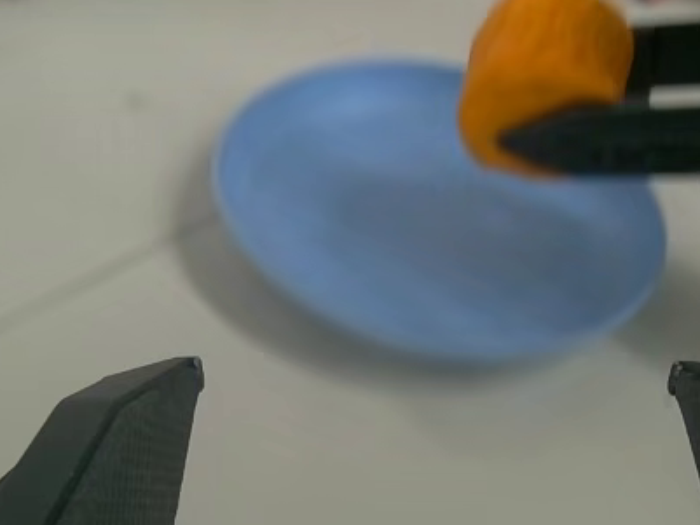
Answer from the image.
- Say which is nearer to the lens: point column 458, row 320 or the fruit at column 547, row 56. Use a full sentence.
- Of point column 458, row 320 and the fruit at column 547, row 56, the shallower in depth is the fruit at column 547, row 56.
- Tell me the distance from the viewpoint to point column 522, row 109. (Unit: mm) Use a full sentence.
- The distance from the camera to point column 522, row 109 is 224mm.
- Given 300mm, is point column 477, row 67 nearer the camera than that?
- yes
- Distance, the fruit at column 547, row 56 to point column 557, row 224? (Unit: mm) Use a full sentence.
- As the crow flies, the fruit at column 547, row 56 to point column 557, row 224 is 104mm.
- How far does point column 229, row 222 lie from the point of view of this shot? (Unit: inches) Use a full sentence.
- Point column 229, row 222 lies at roughly 10.3in from the camera.
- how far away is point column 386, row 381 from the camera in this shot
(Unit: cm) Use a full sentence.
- The range from the camera to point column 386, row 381 is 24.5cm.
